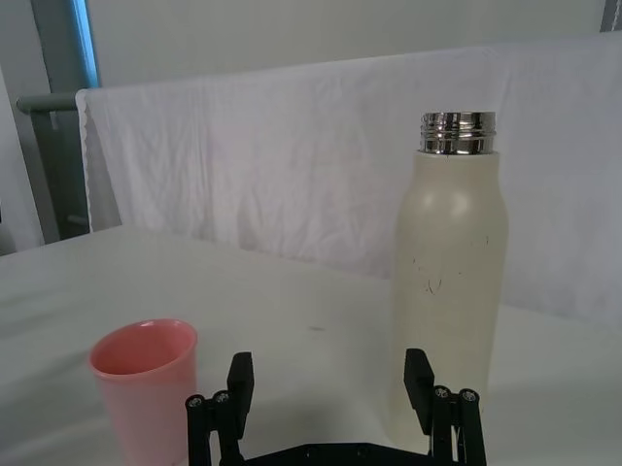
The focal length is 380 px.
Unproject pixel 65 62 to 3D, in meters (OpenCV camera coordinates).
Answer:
(-0.870, -0.621, 1.329)

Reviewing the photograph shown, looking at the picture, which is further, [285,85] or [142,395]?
[285,85]

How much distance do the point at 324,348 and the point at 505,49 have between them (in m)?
0.411

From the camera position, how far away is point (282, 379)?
0.348 metres

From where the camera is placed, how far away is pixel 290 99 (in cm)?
62.7

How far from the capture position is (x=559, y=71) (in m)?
0.430

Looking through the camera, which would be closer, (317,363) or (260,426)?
(260,426)

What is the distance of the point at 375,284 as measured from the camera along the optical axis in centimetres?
53.6

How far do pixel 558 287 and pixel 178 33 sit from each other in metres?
1.062

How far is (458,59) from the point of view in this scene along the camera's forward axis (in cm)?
48.3

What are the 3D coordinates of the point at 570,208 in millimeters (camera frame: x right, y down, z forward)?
(310, -38, 459)

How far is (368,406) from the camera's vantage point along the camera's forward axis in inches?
12.25

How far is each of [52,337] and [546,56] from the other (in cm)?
64.5

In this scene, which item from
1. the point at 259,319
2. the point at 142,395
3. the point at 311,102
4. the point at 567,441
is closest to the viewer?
the point at 142,395

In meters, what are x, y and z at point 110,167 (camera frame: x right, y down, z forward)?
(-0.509, -0.180, 0.951)

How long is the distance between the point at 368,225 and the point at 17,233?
1373 mm

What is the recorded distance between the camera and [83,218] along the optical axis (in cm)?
140.0

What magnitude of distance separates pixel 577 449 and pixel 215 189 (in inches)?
26.99

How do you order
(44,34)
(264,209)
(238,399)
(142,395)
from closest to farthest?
1. (238,399)
2. (142,395)
3. (264,209)
4. (44,34)

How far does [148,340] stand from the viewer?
11.01 inches

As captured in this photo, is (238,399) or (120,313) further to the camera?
(120,313)

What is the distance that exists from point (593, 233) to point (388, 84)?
0.323 meters

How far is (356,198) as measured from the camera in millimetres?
610
